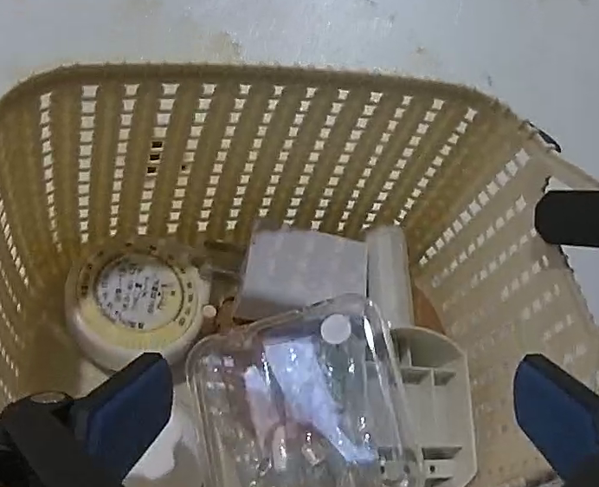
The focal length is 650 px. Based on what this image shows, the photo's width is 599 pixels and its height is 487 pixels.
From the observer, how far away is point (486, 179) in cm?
24.1

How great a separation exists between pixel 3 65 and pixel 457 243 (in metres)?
0.23

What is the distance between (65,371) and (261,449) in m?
0.08

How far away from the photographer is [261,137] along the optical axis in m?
0.22

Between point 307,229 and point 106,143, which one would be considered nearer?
point 106,143

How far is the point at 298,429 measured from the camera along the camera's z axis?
0.21m

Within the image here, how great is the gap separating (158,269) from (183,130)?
0.185 ft

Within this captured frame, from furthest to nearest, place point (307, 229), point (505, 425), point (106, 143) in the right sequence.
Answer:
point (307, 229) > point (505, 425) > point (106, 143)

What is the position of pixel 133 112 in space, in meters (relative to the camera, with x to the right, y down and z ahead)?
(-0.051, -0.040, 0.192)

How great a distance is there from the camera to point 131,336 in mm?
216

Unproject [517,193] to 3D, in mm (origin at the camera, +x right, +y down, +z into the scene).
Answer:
(80, -18, 230)

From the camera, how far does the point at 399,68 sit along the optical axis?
1.215 ft

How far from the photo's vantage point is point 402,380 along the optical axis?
217 mm

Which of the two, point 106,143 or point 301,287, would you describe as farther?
point 301,287

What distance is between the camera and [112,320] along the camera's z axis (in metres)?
0.22

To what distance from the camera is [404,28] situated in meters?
0.39

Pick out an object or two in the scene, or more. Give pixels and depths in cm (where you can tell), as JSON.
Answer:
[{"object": "round tin", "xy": [138, 301], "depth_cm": 22.4}, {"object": "clear plastic case", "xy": [306, 413]}, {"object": "grey block", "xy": [302, 266], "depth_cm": 23.5}, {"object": "beige lattice basket", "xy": [241, 136], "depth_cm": 21.3}]

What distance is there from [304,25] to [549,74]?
0.595 ft
